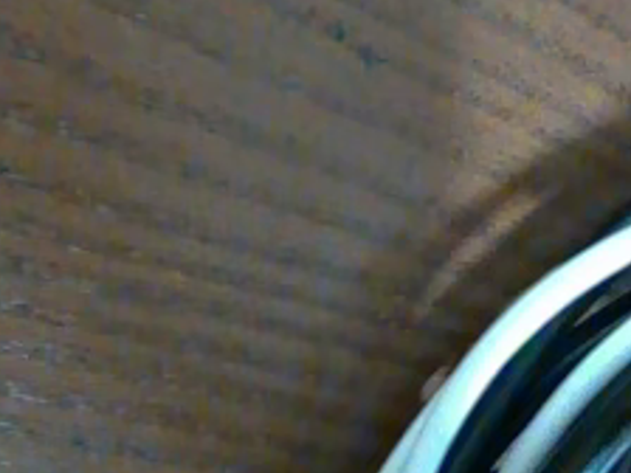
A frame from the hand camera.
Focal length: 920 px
Question: Please report the distance between the lens and the spot at (288, 156). Report lengths in cm. Just the number.
Answer: 7.5

Question: Distance of the spot at (316, 274) from the lens (cm)? Just the number.
Answer: 8.1

Question: i need the depth for the spot at (192, 370)
Report lengths in cm. Just the number.
Answer: 7.9

Question: Guess how far the spot at (494, 32) is from the lens. Report lengths in cm. Just the number.
Answer: 7.9

